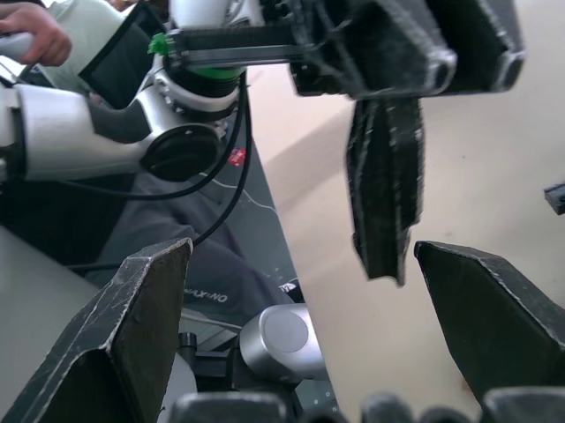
Give me the depth of the spot at pixel (32, 137).
Answer: about 230 millimetres
How far away from the viewer does the spot at pixel (49, 89) sit?
Answer: about 254 millimetres
Tell me whether the spot at pixel (471, 284) is closer to the camera than the spot at pixel (188, 241). Reply YES or NO.
Answer: YES
